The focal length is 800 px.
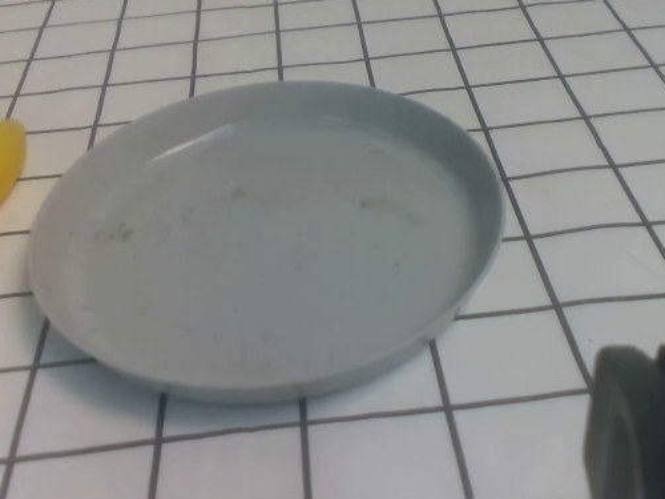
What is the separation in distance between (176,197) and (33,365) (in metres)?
0.101

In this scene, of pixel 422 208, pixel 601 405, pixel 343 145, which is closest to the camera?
pixel 601 405

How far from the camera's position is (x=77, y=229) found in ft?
1.136

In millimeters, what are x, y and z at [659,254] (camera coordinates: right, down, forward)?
(129, 2, 319)

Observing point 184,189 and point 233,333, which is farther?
point 184,189

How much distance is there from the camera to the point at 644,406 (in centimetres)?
9.0

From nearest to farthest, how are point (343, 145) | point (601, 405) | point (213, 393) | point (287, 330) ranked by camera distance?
point (601, 405) → point (213, 393) → point (287, 330) → point (343, 145)

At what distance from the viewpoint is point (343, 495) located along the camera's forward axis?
24.9 centimetres

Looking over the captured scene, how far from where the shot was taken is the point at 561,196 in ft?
1.155

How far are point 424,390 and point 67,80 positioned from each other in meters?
0.297

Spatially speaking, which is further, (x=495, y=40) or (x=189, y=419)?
(x=495, y=40)

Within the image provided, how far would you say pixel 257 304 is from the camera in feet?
1.022

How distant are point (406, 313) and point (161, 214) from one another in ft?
0.408

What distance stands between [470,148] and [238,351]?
139mm

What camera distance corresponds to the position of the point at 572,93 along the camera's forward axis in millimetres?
415

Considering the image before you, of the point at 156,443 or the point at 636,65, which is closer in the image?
the point at 156,443

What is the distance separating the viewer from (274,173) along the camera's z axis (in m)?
0.375

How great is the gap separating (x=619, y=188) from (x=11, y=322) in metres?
0.259

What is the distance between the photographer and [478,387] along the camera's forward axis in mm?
276

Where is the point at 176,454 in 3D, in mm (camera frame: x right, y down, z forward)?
(-51, 67, 266)

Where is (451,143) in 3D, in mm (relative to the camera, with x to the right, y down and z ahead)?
(54, -48, 364)

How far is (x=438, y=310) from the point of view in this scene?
0.983 feet

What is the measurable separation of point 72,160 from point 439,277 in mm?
199
